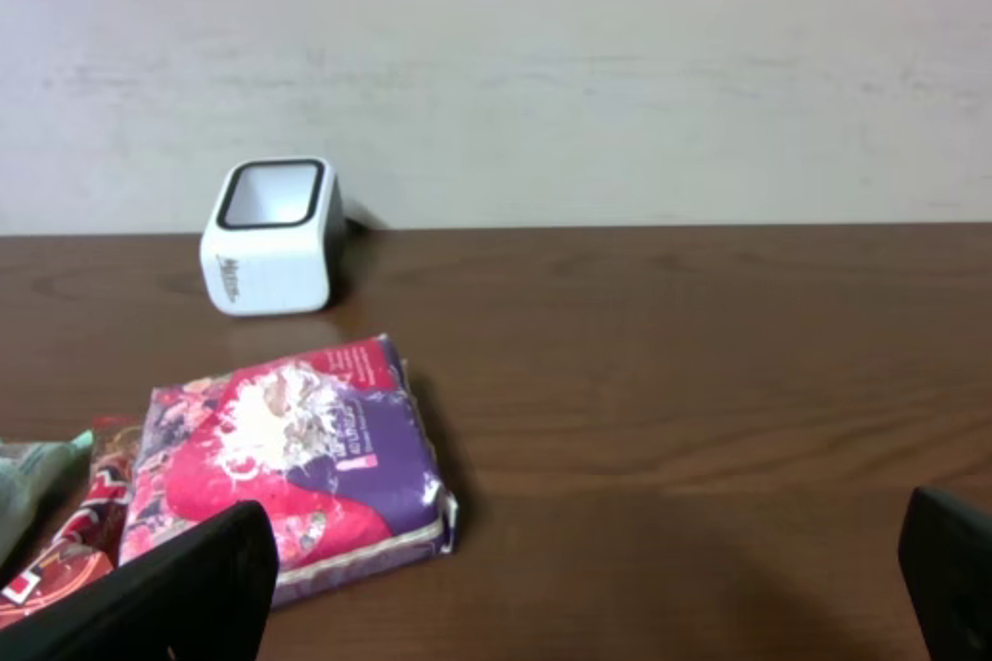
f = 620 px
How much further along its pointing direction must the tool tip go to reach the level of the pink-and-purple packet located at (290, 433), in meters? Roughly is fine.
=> The pink-and-purple packet located at (290, 433) is 0.15 meters ahead.
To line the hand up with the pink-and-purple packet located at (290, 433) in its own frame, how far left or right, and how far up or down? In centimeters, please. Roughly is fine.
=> Aligning the claw with the pink-and-purple packet located at (290, 433) in gripper coordinates takes 12 centimeters to the left and 8 centimeters down.
